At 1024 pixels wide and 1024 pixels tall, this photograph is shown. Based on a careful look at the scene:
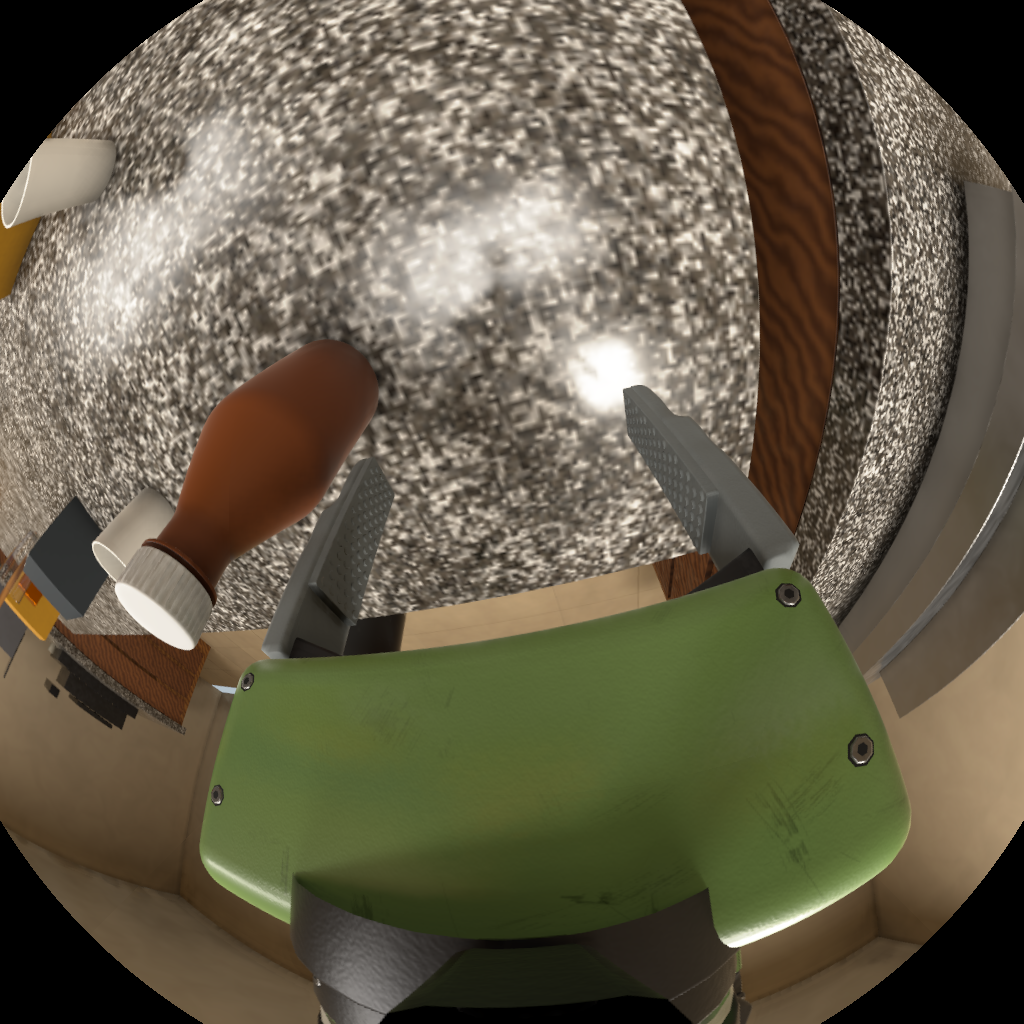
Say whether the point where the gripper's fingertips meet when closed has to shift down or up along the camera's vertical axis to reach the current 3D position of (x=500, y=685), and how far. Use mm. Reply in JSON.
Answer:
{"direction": "down", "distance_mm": 50}

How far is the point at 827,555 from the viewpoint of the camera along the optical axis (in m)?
0.348

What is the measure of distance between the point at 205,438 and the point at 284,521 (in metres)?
0.049

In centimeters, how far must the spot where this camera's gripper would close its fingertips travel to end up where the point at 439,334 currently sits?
9.8

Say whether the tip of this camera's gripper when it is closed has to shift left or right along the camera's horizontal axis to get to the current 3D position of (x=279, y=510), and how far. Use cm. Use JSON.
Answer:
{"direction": "left", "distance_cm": 8.5}

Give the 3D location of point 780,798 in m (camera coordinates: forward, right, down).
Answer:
(0.022, 0.028, 0.030)

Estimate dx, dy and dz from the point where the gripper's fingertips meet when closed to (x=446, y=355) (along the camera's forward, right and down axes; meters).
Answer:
(0.056, -0.034, -0.066)

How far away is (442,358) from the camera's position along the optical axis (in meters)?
0.201

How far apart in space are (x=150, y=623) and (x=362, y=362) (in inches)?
6.78

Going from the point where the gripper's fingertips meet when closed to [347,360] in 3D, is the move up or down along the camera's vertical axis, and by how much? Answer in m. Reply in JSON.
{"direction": "up", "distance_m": 0.056}

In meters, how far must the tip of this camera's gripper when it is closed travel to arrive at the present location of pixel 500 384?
0.087

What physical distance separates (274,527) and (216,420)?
5.1 cm

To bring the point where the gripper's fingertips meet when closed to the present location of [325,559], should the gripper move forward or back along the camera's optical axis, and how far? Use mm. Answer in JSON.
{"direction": "back", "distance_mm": 46}

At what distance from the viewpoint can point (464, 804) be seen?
0.104ft

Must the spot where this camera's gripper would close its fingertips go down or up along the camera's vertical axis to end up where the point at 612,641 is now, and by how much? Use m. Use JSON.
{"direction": "down", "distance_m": 0.045}

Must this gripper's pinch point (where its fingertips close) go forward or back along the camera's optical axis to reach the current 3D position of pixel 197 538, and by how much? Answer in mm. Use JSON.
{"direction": "back", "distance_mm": 59}

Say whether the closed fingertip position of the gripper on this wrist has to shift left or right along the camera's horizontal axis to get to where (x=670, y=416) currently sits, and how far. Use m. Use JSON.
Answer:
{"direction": "right", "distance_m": 0.055}

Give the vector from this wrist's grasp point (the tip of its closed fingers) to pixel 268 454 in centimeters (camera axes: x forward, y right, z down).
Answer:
(-3.2, -8.6, 0.6)

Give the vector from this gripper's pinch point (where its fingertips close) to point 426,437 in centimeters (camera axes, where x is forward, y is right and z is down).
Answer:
(9.1, -5.3, -2.2)

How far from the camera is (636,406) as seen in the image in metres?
0.118
